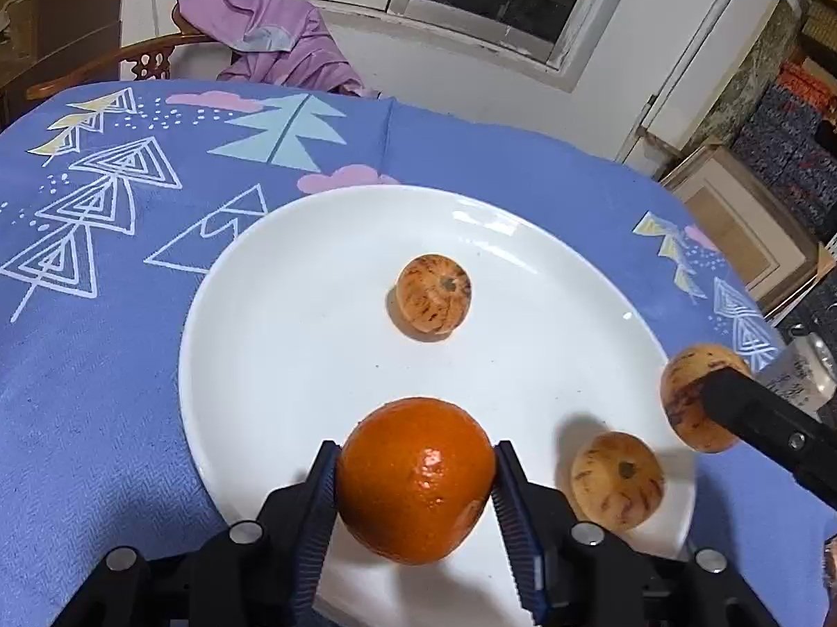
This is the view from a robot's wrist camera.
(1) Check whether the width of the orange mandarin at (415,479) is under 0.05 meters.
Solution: yes
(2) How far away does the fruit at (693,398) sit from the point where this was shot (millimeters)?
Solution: 128 millimeters
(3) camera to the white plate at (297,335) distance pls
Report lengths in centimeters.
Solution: 19.4 centimeters
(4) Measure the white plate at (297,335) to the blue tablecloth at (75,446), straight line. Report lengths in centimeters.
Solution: 11.7 centimeters
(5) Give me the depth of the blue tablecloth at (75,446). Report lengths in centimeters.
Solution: 13.4 centimeters
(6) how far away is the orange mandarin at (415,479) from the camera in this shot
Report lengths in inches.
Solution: 3.8 inches
